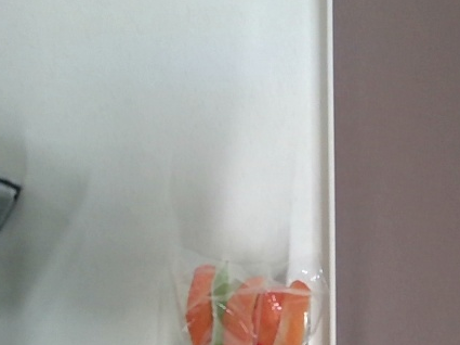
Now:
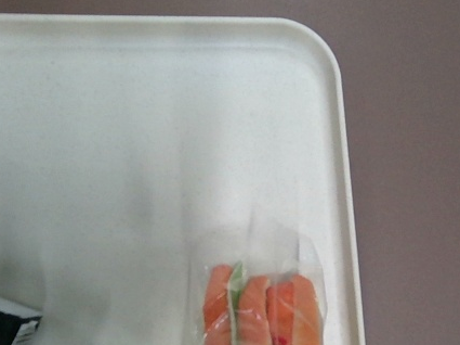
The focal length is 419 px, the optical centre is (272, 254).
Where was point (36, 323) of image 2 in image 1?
[15, 193]
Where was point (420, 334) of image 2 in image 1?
[394, 248]
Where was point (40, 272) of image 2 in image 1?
[23, 147]
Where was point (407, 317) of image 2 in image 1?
[382, 229]
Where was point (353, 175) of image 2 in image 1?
[340, 84]
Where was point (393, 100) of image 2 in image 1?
[387, 13]
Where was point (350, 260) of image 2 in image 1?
[329, 166]
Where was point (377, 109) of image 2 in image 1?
[370, 20]
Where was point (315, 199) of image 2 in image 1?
[300, 103]
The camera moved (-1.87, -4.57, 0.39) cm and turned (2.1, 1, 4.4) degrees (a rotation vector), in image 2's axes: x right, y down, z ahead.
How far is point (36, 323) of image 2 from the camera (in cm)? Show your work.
Same point in image 1: (15, 193)
Lens distortion: small
Without the rotation = (15, 193) rotated by (-2.1, -1, -4.4) degrees = (2, 228)
Disparity in y = 228 - 323 = -95 px
Pixels from centre = 228 - 254 = -26 px
Depth = (focal length · move down - pixels from centre · move ahead) / disparity = (419 · (-4.57) - (-26) · 0.39) / (-95) = (-1914.83 - (-10.14)) / (-95) = -1904.69 / (-95) = 20.0 cm
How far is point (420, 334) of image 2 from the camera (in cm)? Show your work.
Same point in image 1: (394, 248)
Lens distortion: small
Without the rotation = (394, 248) rotated by (-2.1, -1, -4.4) degrees = (386, 254)
Disparity in y = 254 - 334 = -80 px
Pixels from centre = 254 - 254 = 0 px
Depth = (focal length · move down - pixels from centre · move ahead) / disparity = (419 · (-4.57) - 0 · 0.39) / (-80) = (-1914.83 - 0) / (-80) = -1914.83 / (-80) = 23.9 cm
